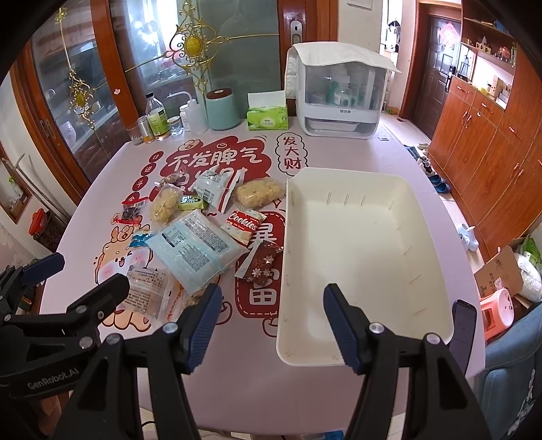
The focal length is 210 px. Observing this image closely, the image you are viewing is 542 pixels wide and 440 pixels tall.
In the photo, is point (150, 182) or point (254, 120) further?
point (254, 120)

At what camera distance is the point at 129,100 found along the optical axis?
55.5cm

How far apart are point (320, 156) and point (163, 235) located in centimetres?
42.8

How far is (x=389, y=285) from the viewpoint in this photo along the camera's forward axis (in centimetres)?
30.8

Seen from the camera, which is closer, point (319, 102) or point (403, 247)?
point (403, 247)

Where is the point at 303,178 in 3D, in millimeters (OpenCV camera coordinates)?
(60, -101, 372)

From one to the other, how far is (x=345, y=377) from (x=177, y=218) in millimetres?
423

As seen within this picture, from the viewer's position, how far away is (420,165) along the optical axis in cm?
154.2

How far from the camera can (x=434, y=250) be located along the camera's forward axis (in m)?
0.247

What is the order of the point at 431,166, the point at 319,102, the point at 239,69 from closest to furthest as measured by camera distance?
the point at 319,102
the point at 239,69
the point at 431,166

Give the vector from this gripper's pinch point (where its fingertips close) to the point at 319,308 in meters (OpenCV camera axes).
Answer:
(0.074, 0.080, 0.170)

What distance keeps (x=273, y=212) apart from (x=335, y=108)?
353 mm

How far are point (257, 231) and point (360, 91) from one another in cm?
48.9

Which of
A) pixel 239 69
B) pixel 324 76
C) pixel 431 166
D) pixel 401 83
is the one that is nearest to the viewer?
pixel 324 76

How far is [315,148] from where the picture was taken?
1.780 ft

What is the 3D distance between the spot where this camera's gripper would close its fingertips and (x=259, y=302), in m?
0.198

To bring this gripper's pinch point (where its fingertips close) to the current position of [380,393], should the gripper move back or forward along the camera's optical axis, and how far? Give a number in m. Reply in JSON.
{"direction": "back", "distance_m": 0.087}

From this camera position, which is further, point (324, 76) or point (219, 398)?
point (324, 76)

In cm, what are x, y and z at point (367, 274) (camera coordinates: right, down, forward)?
(16.4, 7.1, 32.4)

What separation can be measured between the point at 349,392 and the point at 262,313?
187mm

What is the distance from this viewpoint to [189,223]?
14.17 inches

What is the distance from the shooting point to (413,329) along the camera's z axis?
0.255m

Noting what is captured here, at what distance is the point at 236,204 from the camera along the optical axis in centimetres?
41.7

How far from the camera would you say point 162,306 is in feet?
0.943

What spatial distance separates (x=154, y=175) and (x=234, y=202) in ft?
0.980

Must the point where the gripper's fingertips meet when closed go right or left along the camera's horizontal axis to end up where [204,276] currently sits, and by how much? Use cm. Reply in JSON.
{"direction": "left", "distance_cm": 10.4}

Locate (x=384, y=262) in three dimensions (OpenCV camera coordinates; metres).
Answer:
(0.206, 0.053, 0.333)
